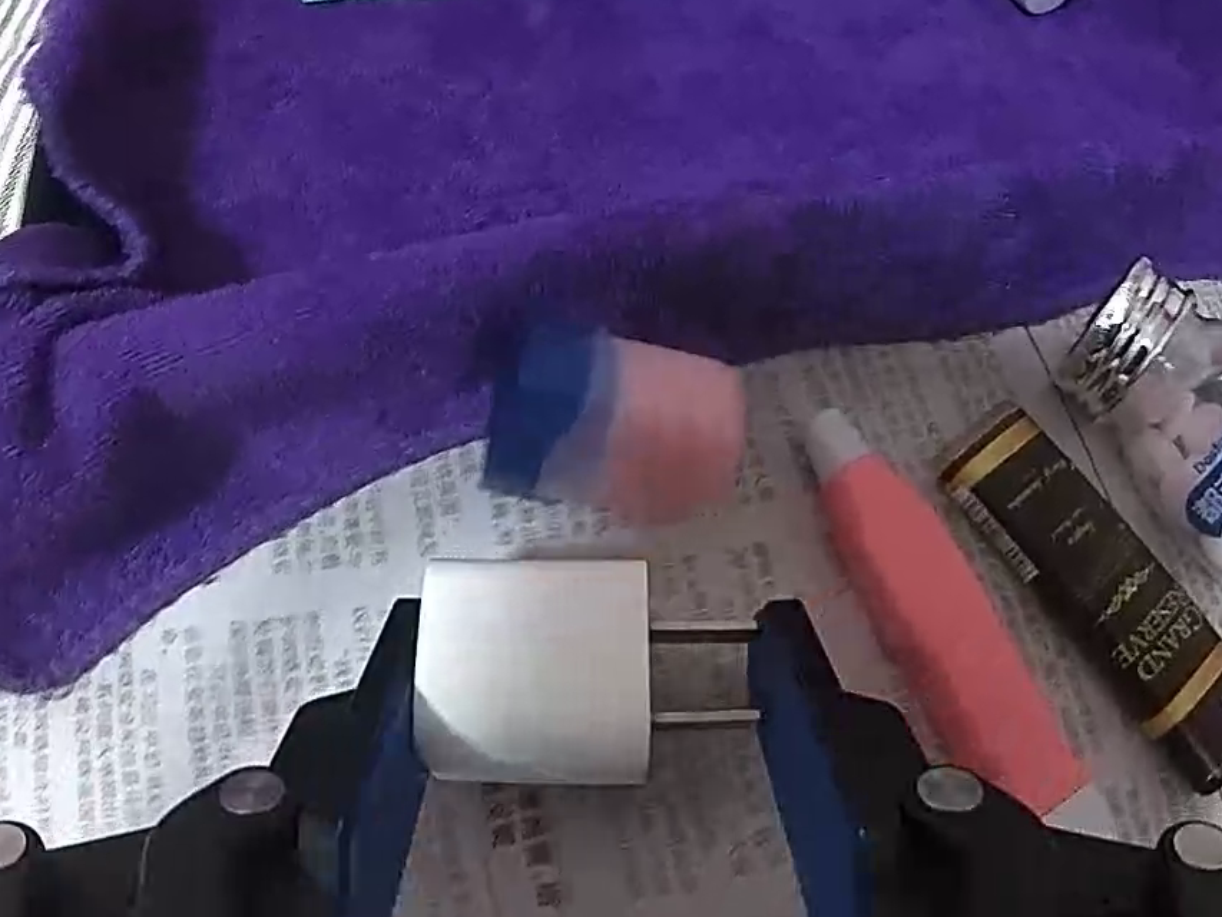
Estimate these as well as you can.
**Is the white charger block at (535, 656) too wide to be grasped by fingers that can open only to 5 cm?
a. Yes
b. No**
b

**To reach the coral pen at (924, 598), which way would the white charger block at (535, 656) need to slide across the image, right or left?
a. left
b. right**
b

